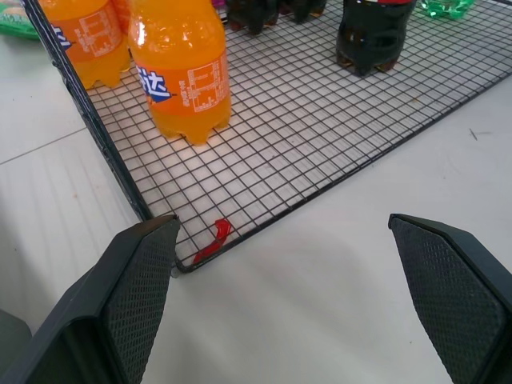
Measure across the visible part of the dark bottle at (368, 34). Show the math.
True size ≈ 5.7 cm
Edges: (338, 29), (404, 41)
Apparent size = √((404 - 338)² + (41 - 29)²) = 67 px
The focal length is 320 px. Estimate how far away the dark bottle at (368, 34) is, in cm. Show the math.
Distance from the camera = focal length · true size / apparent size = 320 · 5.7 / 67 = 27.2 cm
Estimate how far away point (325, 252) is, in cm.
18.4
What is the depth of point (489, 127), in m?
0.247
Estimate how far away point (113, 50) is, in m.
0.274
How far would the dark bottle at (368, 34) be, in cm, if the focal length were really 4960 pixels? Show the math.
Distance from the camera = focal length · true size / apparent size = 4960 · 5.7 / 67 = 422.0 cm
